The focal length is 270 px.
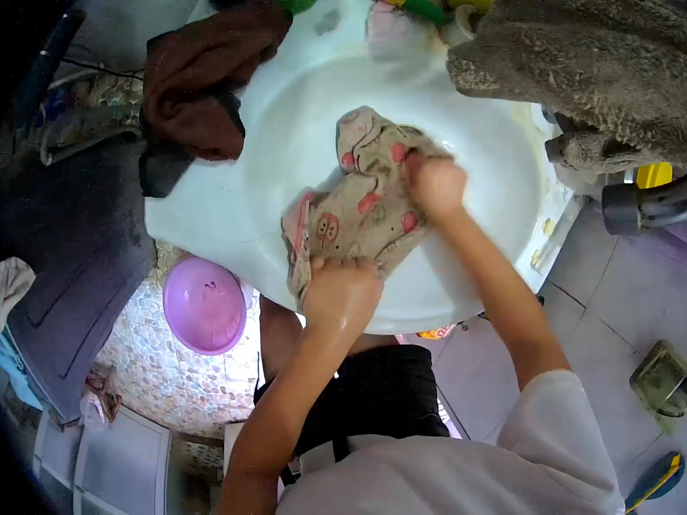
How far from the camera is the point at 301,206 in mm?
281

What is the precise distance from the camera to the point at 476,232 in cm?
29.7

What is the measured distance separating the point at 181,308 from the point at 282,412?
0.779 metres

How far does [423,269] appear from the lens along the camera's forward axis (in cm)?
36.5

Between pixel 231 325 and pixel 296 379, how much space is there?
2.571ft

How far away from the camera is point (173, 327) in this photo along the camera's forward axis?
0.799 metres

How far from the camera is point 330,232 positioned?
0.992 ft

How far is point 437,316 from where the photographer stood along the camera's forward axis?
1.184 feet

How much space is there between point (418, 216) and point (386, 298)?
0.421ft

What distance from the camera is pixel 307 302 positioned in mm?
264

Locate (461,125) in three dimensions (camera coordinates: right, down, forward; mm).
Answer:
(163, -194, 319)

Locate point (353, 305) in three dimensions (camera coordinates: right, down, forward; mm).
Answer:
(10, 50, 275)

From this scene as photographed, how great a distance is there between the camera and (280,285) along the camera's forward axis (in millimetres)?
280

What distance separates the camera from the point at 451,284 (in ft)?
1.152

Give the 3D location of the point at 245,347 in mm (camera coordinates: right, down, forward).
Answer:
(-513, 446, 1229)
